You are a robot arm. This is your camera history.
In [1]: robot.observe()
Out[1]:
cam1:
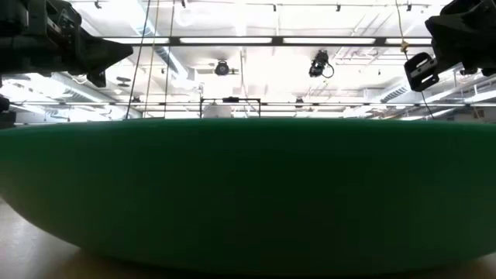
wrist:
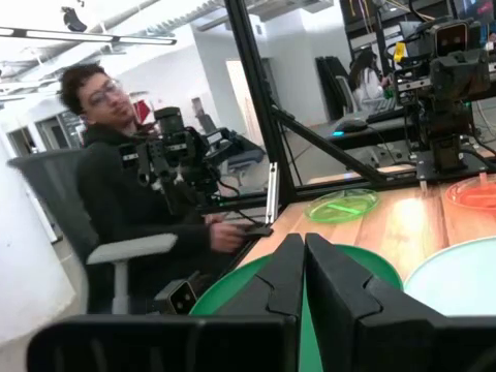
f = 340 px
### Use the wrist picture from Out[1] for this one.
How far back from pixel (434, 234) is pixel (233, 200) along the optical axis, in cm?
44.2 centimetres.

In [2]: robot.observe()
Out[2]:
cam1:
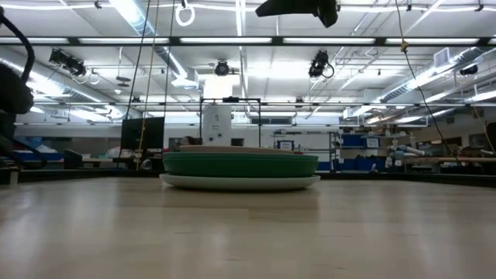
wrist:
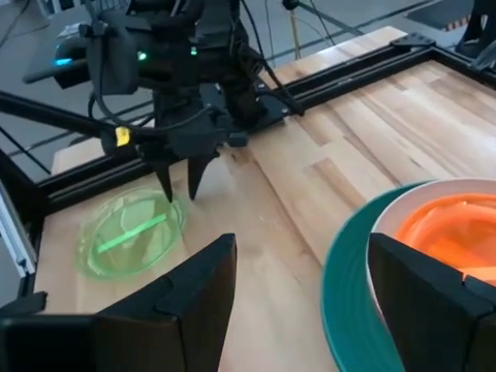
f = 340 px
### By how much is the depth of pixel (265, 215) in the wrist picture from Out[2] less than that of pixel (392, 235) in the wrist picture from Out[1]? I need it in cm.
8.3 centimetres.

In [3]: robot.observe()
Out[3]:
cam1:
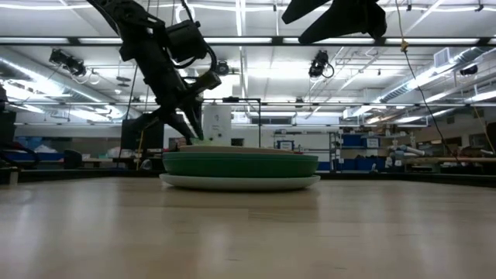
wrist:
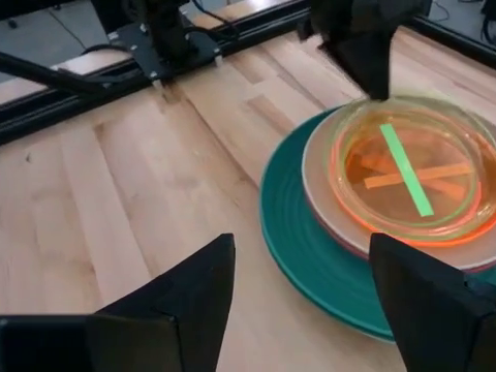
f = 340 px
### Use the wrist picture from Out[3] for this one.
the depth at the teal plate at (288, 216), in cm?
30.2 centimetres.

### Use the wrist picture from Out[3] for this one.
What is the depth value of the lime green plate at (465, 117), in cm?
31.3 centimetres.

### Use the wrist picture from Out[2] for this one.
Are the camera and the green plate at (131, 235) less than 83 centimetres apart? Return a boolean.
True

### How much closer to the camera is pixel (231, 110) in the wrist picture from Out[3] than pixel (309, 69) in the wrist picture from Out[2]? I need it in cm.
17.9 centimetres.

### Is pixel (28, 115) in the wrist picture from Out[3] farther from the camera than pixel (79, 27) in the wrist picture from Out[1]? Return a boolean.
False

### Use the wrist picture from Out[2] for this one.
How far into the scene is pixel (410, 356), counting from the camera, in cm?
7.8 centimetres.

